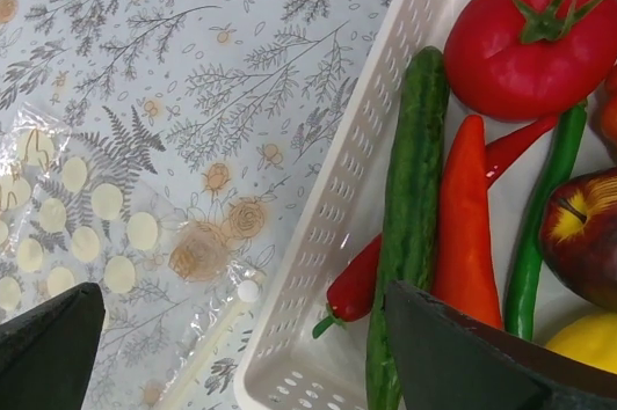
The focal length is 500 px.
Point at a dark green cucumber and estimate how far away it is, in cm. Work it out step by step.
Location: (405, 265)
Endpoints: (383, 233), (435, 239)
Apparent size = √((435 − 383)² + (239 − 233)²) = 52 px
Physical size ≈ 2.8 cm
Distance = focal length × physical size / apparent size = 500 × 2.8 / 52 = 26.9 cm
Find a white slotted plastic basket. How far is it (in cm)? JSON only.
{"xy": [299, 375], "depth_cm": 31.3}
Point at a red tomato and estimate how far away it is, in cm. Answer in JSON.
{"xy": [524, 64], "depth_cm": 24.8}
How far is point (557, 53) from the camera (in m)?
0.24
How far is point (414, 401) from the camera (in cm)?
12.3
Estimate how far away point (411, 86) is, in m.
0.29
